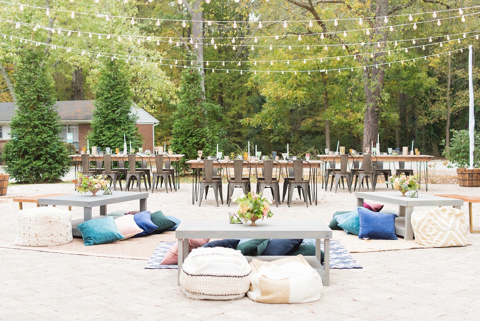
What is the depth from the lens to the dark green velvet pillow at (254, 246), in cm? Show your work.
Opposite edges: (236, 247), (266, 247)
Real size across the view: about 30.8 cm
Size in pixels = 266 - 236 = 30 px
Focal length: about 440 px
Depth = focal length * real size / size in pixels = 440 * 30.8 / 30 = 451.7 cm
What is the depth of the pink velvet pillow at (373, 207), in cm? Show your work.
Opposite edges: (363, 205), (382, 208)
Real size across the view: about 27.8 cm
Size in pixels = sqrt((382 - 363)^2 + (208 - 205)^2) = 19 px
Depth = focal length * real size / size in pixels = 440 * 27.8 / 19 = 643.8 cm
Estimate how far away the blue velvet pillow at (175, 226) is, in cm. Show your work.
Opposite edges: (173, 216), (173, 231)
Real size across the view: about 21.2 cm
Size in pixels = 231 - 216 = 15 px
Depth = focal length * real size / size in pixels = 440 * 21.2 / 15 = 621.9 cm
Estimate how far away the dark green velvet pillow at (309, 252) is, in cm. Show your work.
Opposite edges: (292, 253), (323, 261)
Real size across the view: about 33.2 cm
Size in pixels = sqrt((323 - 292)^2 + (261 - 253)^2) = 32 px
Depth = focal length * real size / size in pixels = 440 * 33.2 / 32 = 456.5 cm
